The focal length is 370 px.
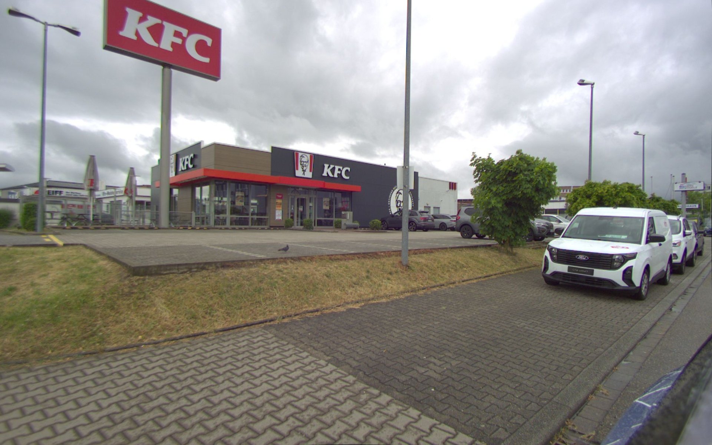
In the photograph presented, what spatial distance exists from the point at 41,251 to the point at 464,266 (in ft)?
29.8

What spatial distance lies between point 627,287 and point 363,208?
25.7 metres

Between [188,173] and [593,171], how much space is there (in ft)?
74.2

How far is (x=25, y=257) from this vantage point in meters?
6.61

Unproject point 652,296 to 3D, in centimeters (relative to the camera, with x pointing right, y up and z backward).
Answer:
(583, -147, -714)

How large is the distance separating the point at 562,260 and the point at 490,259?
9.87 feet

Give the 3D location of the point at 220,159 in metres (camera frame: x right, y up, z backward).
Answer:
(-8.33, 3.63, -23.52)

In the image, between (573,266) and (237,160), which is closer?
(573,266)

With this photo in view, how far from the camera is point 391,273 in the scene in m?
7.58

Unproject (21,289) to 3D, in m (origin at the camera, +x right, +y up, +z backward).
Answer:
(-4.47, -0.93, -4.99)

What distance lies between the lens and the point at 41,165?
13131mm

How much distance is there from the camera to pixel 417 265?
323 inches

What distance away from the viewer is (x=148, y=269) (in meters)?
5.19

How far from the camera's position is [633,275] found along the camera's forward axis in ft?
22.3

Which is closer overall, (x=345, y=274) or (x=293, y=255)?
(x=345, y=274)

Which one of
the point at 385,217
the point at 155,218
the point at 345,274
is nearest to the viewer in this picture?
the point at 345,274

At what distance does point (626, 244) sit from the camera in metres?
7.05

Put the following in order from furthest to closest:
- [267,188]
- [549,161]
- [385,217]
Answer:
1. [385,217]
2. [267,188]
3. [549,161]

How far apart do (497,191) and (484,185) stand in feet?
1.53

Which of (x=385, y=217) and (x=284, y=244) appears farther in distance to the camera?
(x=385, y=217)

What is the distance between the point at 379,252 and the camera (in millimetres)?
8356

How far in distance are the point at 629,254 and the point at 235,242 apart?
31.5ft

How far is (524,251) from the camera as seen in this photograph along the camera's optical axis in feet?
40.6
